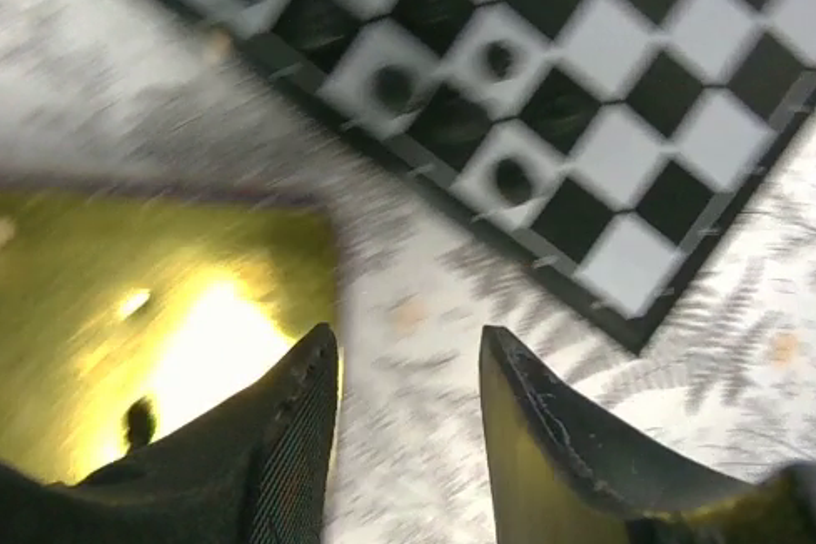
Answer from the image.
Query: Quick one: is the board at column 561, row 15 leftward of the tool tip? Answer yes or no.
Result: No.
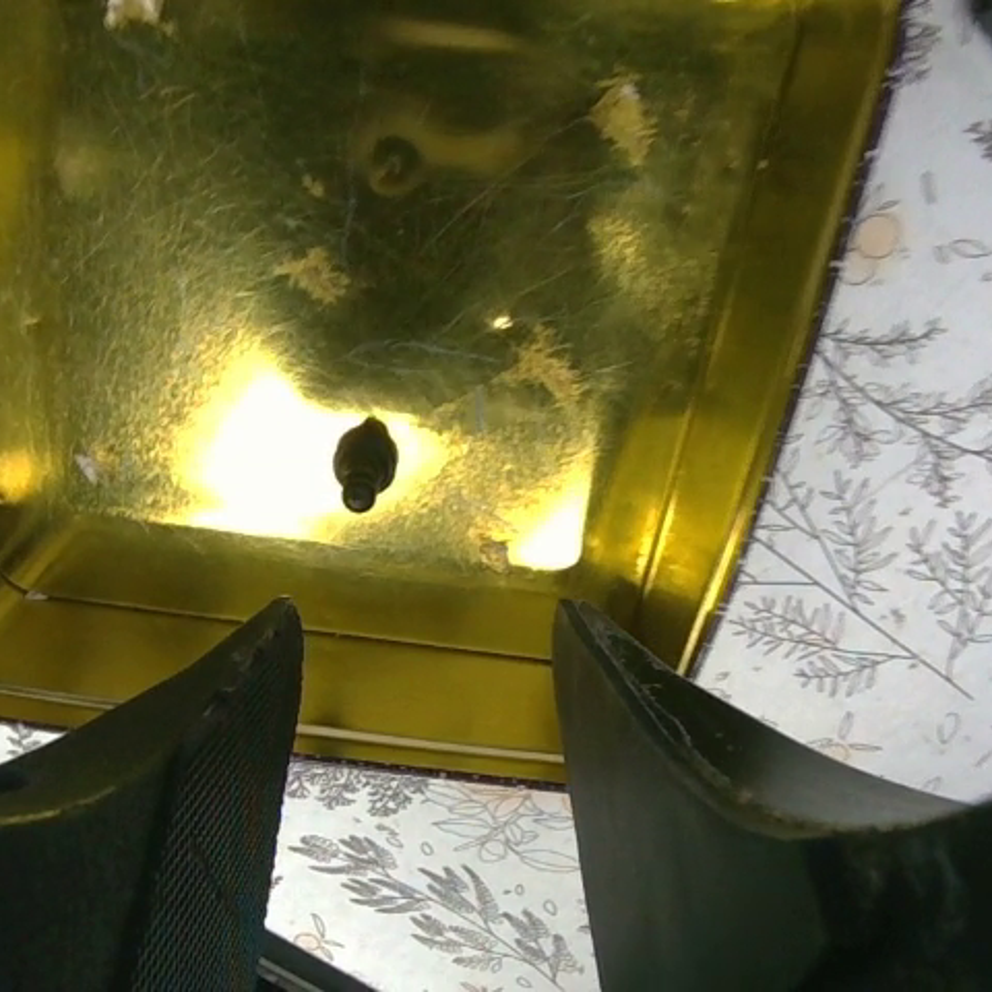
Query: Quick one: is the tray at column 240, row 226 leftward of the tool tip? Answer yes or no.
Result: Yes.
